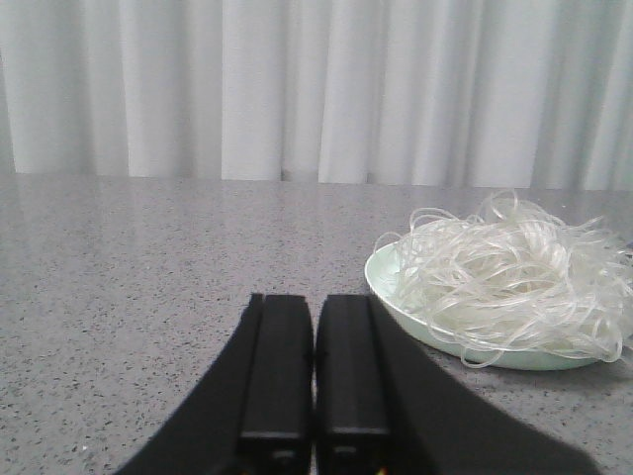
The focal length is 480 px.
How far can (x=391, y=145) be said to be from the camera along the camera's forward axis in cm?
74.1

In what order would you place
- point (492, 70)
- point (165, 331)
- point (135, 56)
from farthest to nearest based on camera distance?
1. point (492, 70)
2. point (135, 56)
3. point (165, 331)

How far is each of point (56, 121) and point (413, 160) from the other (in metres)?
0.525

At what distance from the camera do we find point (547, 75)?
686mm

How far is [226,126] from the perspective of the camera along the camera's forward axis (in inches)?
27.24

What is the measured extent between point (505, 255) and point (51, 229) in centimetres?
43.7

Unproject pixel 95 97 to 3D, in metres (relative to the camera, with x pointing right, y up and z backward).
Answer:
(-0.322, 0.172, -0.710)

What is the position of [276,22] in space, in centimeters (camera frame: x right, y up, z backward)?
(-5.6, 26.3, -66.2)

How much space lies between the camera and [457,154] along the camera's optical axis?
751 mm

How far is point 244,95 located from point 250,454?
0.650 meters

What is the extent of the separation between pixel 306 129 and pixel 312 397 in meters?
0.659

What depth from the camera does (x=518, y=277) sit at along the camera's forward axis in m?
0.285

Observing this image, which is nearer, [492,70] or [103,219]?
[103,219]

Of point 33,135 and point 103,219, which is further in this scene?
point 33,135

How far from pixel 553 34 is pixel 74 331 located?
2.225 ft

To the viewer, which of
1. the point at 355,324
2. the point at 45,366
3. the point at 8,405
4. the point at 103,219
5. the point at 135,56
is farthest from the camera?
the point at 135,56

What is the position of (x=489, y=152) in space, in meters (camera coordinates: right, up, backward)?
(0.260, 0.095, -0.737)

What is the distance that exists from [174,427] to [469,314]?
24.1 cm

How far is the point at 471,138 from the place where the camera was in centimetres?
74.9

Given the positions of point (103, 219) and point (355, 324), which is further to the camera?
point (103, 219)

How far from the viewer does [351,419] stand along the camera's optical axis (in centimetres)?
7.7

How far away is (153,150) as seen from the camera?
710mm

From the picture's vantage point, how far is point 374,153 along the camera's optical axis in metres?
0.744
